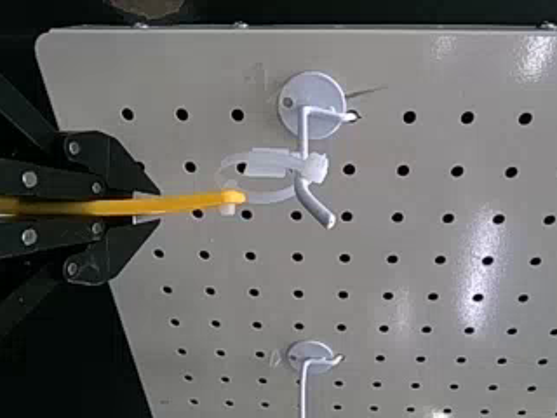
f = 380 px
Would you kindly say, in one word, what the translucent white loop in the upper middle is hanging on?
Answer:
Hook
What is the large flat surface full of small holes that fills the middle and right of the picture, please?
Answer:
A grey pegboard
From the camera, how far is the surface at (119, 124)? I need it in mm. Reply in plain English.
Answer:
From the lens, the surface at (119, 124) is about 206 millimeters away.
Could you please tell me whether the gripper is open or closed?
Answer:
The gripper looks closed, with its jaws together around a yellow object.
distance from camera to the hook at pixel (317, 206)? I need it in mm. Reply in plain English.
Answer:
The depth of the hook at pixel (317, 206) is 105 millimeters.
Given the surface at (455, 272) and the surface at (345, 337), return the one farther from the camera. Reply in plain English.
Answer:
Of the two, the surface at (455, 272) and the surface at (345, 337), the farther is the surface at (345, 337).
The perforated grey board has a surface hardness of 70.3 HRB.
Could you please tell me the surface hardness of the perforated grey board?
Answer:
70.3 HRB
